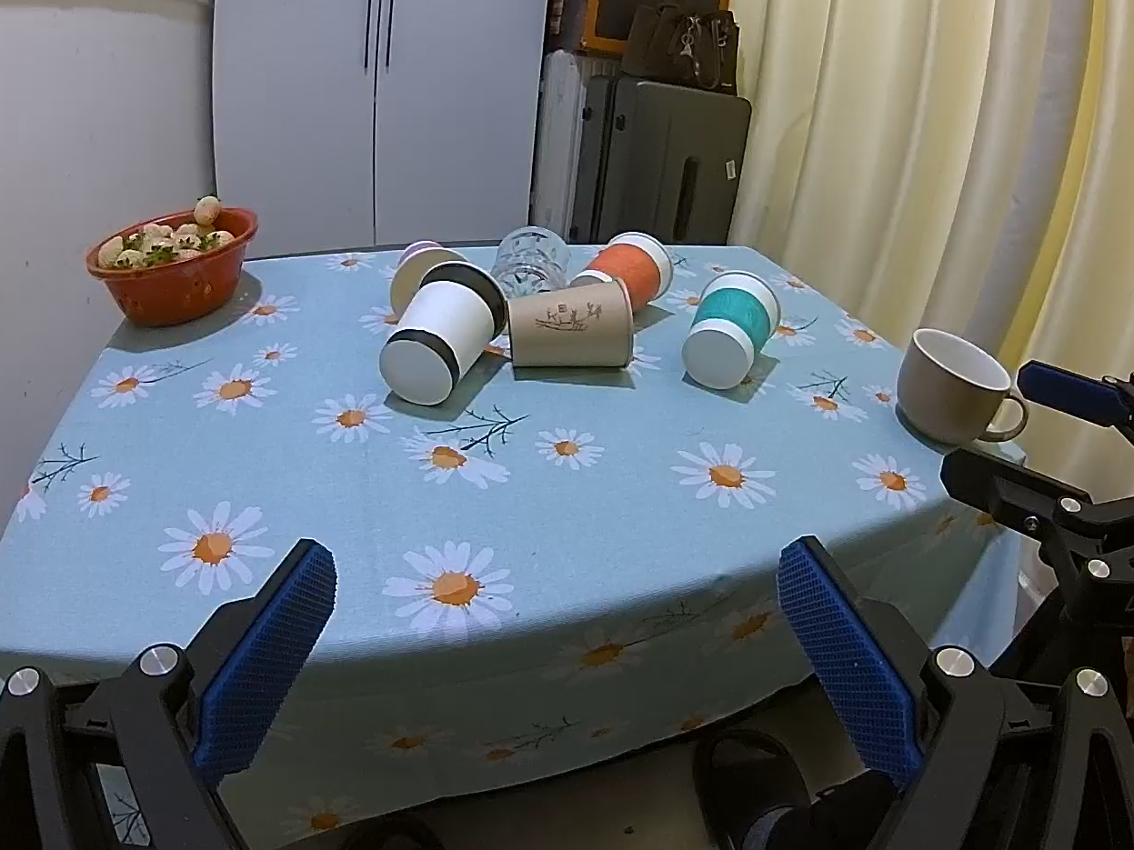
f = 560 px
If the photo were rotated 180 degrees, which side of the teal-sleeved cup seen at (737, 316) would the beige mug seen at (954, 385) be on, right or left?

left

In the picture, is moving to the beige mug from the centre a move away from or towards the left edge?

away from

